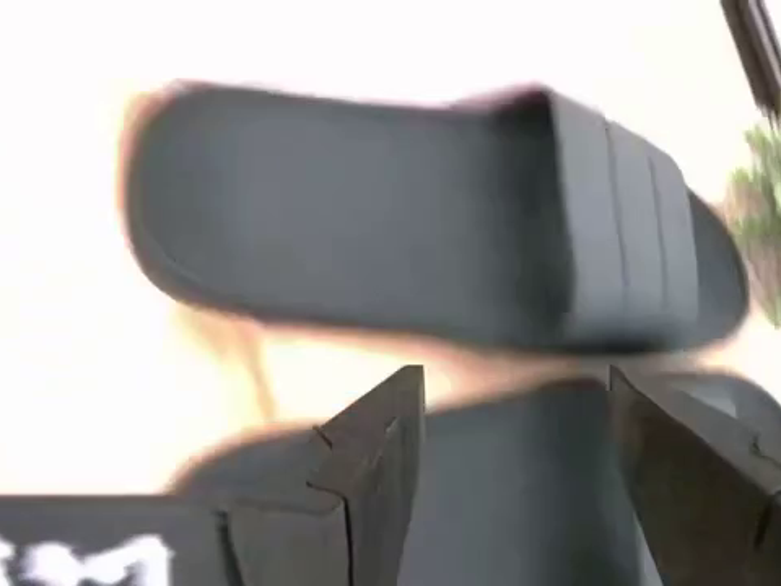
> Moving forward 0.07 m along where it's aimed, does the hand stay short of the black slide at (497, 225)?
Yes.
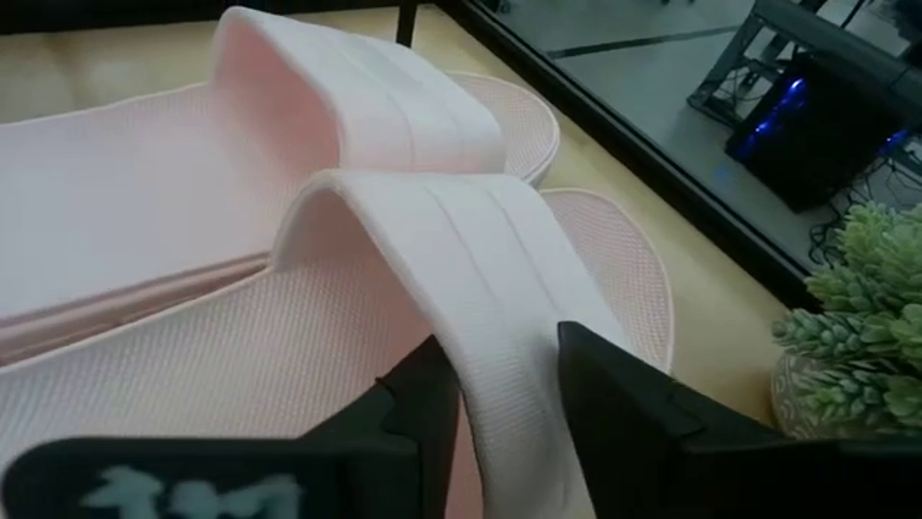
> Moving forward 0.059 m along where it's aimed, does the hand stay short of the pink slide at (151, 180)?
No.
